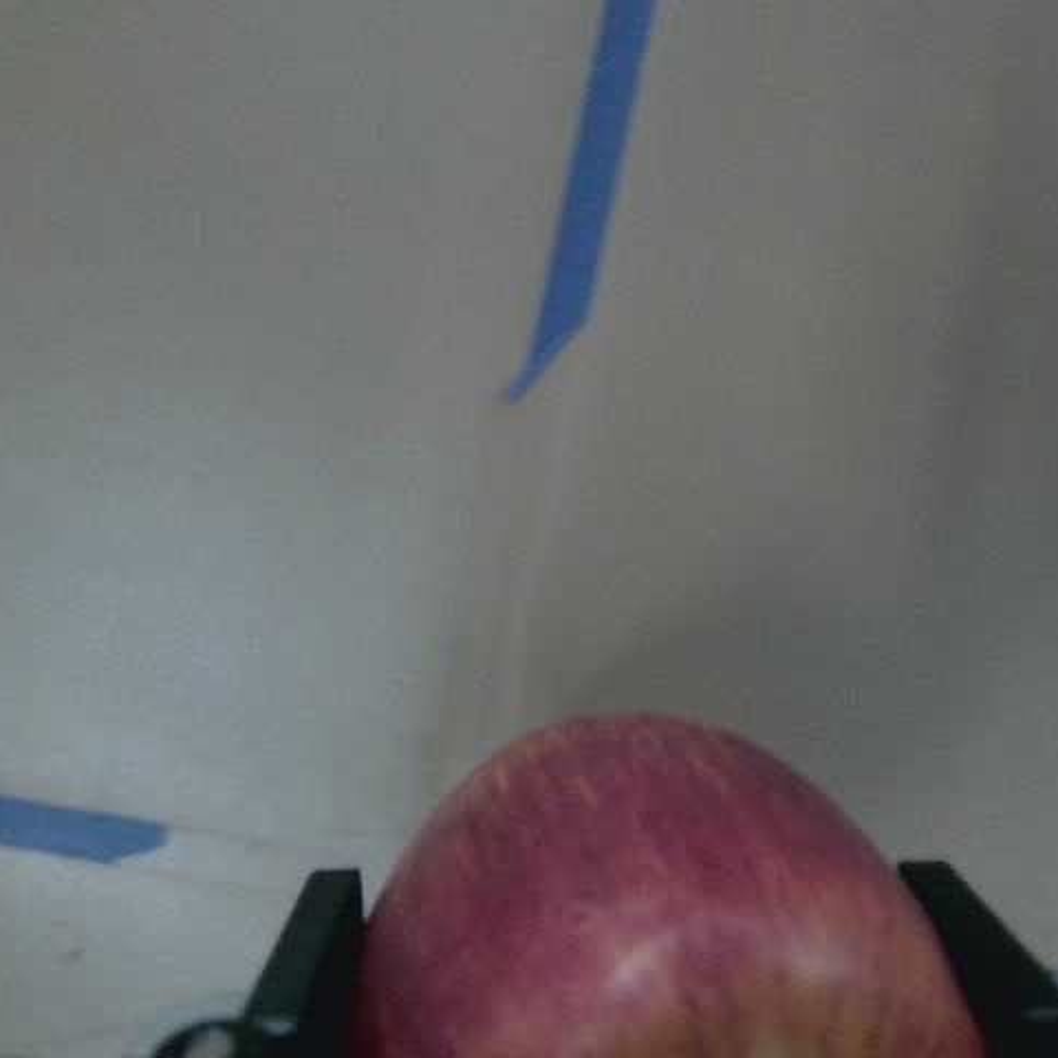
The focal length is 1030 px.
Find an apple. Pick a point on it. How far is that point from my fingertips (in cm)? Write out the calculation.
Where the fingertips would meet: pixel (624, 898), depth ~ 16.0 cm
Apple: pixel (635, 887), depth ~ 12.1 cm
Ahead = object depth - fingertip depth = 12.1 - 16.0 = -3.9 cm
Right of the fingertips ~ -0.2 cm
Down from the fingertips ~ -1.5 cm
Distance = sqrt(ahead**2 + right**2 + down**2) = sqrt((-3.9)**2 + (-0.2)**2 + (-1.5)**2) = 4.2 cm
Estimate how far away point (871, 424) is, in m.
0.201
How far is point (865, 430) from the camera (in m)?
0.201
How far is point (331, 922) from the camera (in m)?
0.131
